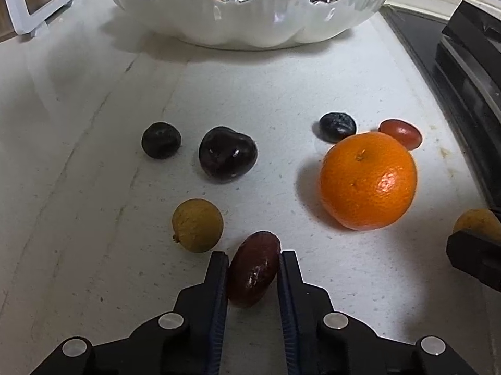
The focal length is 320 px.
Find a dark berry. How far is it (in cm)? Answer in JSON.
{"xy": [161, 138], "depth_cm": 17.0}
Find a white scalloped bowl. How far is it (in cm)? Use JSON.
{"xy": [263, 9], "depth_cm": 18.8}
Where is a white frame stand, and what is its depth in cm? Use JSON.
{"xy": [22, 25], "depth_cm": 27.7}
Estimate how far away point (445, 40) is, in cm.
29.1
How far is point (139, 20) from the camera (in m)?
0.22
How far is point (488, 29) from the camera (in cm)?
25.1
